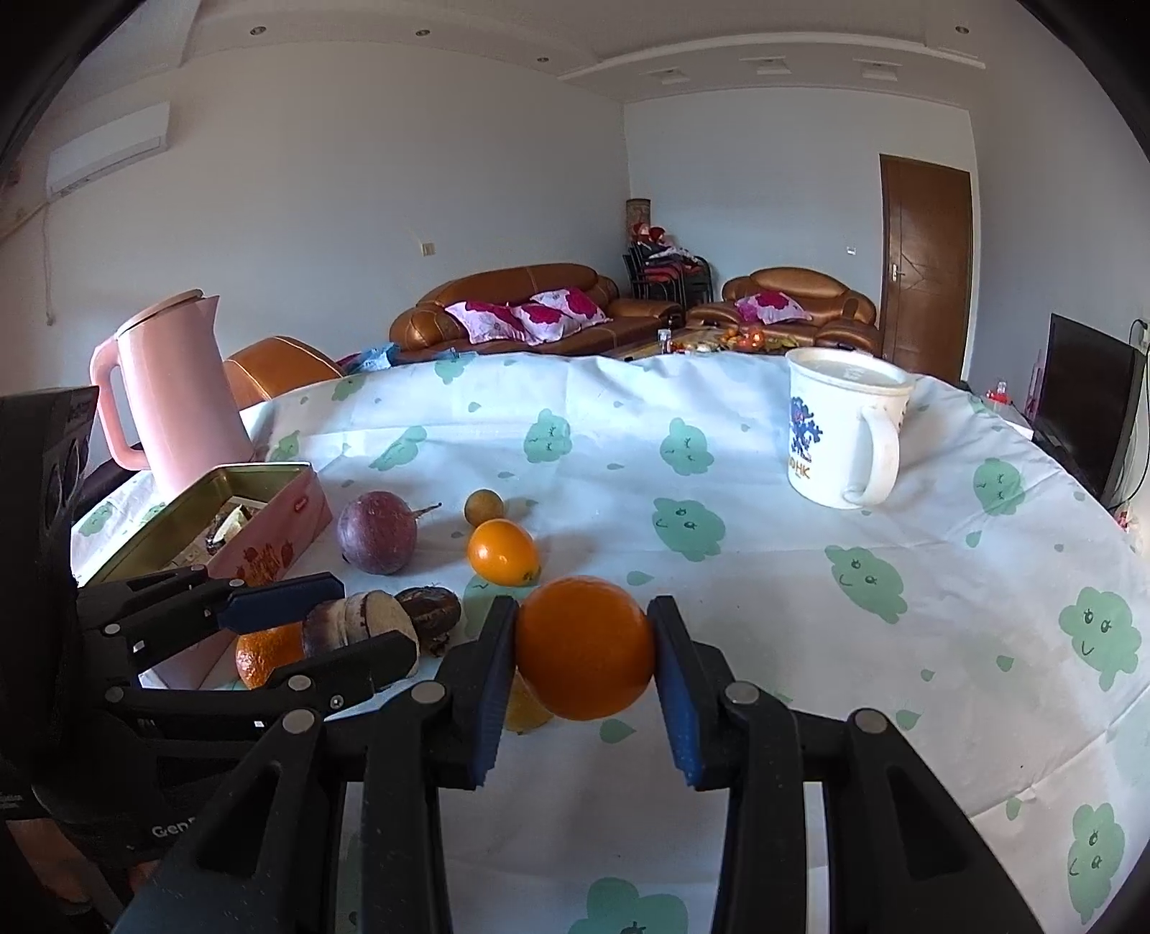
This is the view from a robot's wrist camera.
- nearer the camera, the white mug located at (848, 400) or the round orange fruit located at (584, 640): the round orange fruit
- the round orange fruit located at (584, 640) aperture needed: 3.4 centimeters
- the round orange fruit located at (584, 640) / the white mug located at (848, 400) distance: 23.2 centimeters
